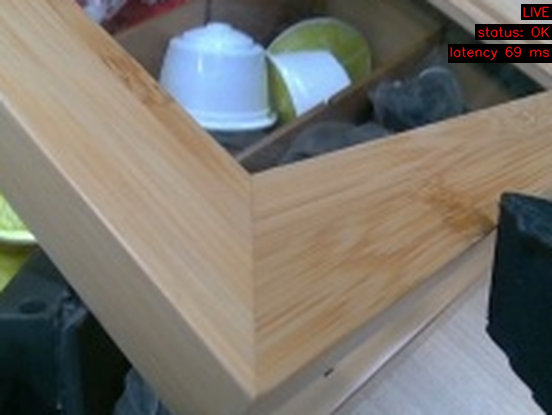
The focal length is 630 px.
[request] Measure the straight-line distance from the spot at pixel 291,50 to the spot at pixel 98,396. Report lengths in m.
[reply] 0.208 meters
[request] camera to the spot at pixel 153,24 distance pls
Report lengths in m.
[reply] 0.240 meters
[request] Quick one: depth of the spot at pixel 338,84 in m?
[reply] 0.253 meters
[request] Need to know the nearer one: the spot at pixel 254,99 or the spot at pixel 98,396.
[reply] The spot at pixel 98,396
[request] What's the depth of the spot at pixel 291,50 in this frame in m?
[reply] 0.265 meters
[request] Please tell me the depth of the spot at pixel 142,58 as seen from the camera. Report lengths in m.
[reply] 0.242 meters
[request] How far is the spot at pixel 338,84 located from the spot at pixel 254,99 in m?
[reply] 0.037 meters
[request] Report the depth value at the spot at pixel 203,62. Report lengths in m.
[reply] 0.231 meters
